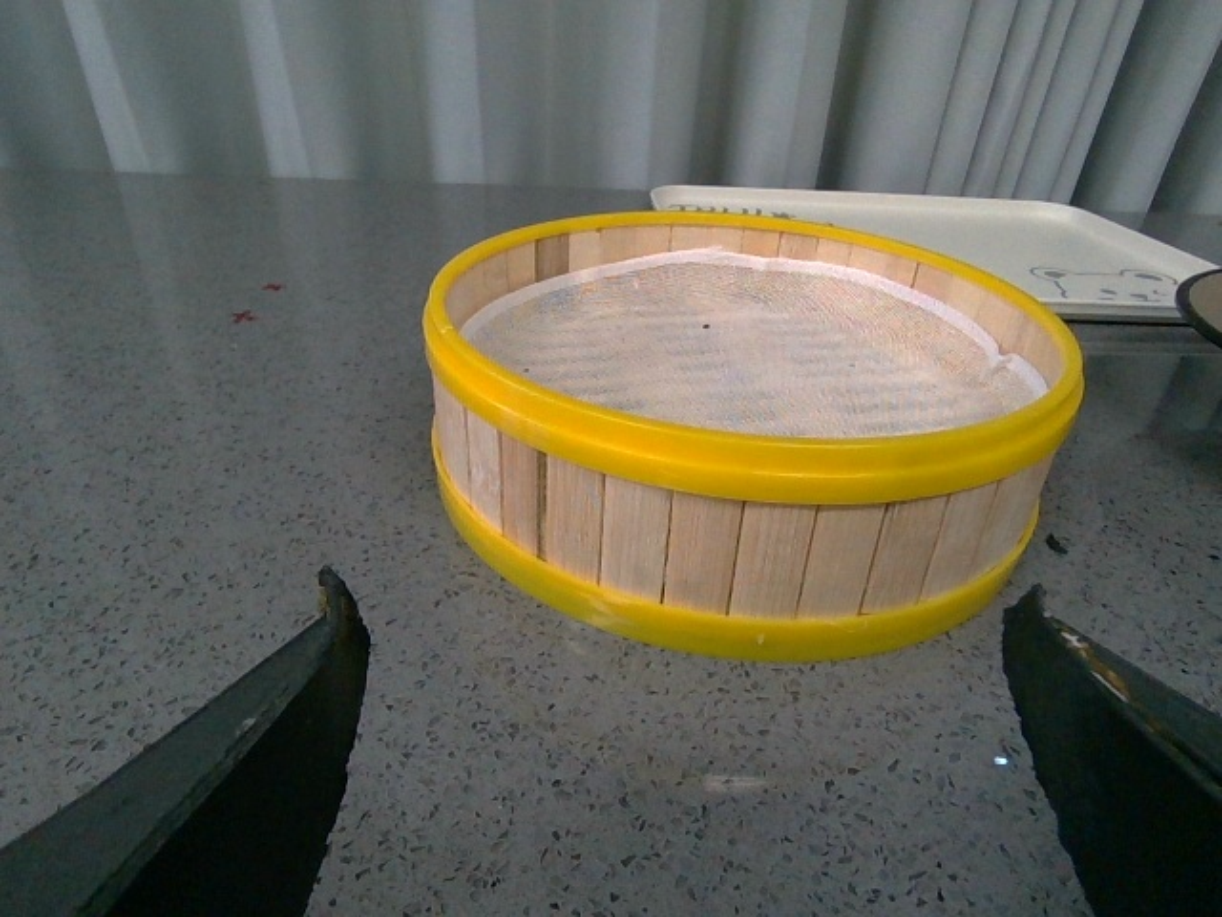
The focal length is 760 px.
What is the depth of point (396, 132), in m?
0.703
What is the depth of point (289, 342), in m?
0.373
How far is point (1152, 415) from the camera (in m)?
0.349
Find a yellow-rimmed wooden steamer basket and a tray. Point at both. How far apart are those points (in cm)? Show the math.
Yellow-rimmed wooden steamer basket: pixel (680, 535), depth ~ 18.8 cm
Tray: pixel (1093, 268), depth ~ 56.7 cm
Offset across the image ~ 38.4 cm
Depth offset = 56.7 - 18.8 = 37.9 cm
Total distance = sqrt(offset across the image**2 + depth offset**2) = sqrt(38.4**2 + 37.9**2) = 54.0 cm
